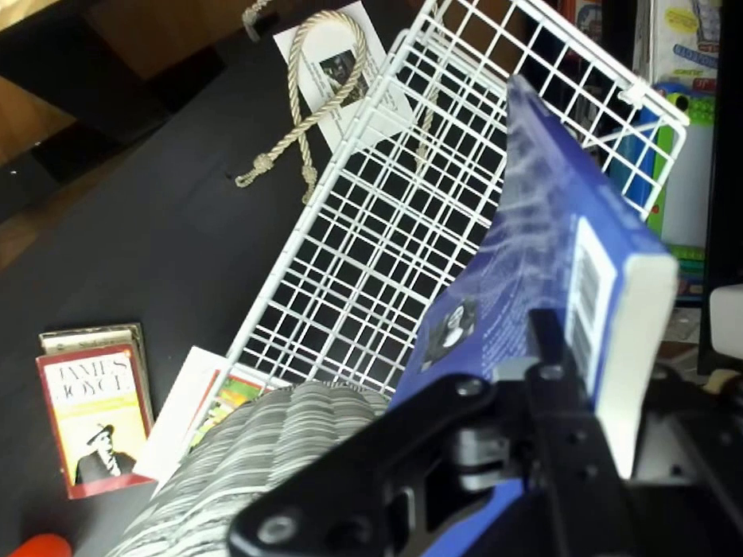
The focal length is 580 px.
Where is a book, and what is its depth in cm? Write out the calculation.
Pixel: (95, 399)
Opposite edges: (85, 349), (116, 488)
Size in pixels = √((116 - 85)² + (488 - 349)²) = 142 px
Actual size ≈ 18.0 cm
Depth = focal length × actual size / size in pixels = 580 × 18.0 / 142 = 73.5 cm
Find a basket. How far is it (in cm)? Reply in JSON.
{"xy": [305, 347], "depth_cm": 78.7}
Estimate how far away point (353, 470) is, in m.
0.10
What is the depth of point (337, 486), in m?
0.09
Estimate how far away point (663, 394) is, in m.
0.12
